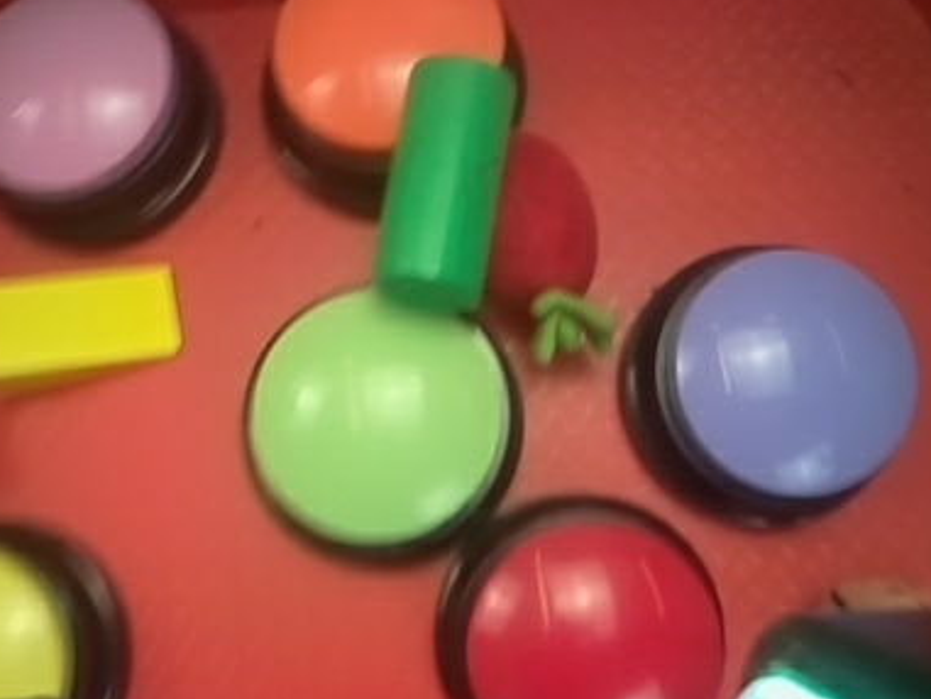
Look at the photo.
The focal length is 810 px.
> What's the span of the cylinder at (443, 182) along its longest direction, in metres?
0.067 metres
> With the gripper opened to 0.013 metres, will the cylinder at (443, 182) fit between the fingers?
no
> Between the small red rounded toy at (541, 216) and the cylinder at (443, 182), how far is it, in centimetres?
3.2 centimetres
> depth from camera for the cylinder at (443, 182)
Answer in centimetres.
20.3 centimetres
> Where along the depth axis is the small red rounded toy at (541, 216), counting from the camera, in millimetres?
220 millimetres
